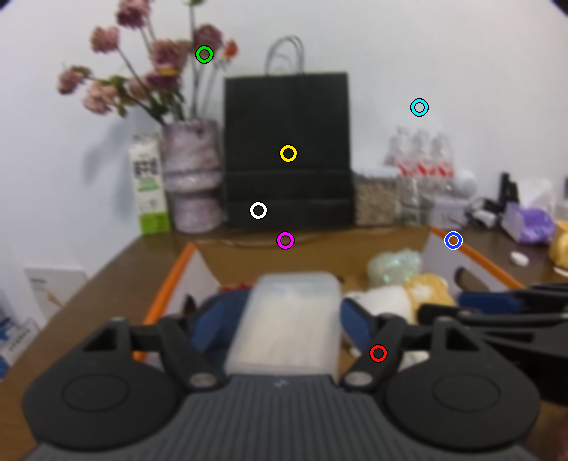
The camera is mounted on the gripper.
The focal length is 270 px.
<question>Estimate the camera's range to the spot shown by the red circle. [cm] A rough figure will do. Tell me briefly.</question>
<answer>7 centimetres, roughly.</answer>
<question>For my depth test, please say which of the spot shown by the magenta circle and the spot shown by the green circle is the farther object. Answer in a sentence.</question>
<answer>I'd go with the spot shown by the green circle.</answer>
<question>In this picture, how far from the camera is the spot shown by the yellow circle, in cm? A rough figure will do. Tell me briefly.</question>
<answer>About 51 centimetres.</answer>
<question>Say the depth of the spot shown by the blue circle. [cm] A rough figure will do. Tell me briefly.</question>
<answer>Around 29 centimetres.</answer>
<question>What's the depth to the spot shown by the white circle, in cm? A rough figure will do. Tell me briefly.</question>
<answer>Roughly 54 centimetres.</answer>
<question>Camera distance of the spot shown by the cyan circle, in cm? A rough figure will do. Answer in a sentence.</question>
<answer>The spot shown by the cyan circle sits about 56 centimetres away.</answer>
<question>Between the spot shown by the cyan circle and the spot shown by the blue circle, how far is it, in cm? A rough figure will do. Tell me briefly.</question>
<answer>Close to 45 centimetres.</answer>
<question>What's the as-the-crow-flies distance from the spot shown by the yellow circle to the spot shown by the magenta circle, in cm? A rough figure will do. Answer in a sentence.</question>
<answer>I get 25 centimetres.</answer>
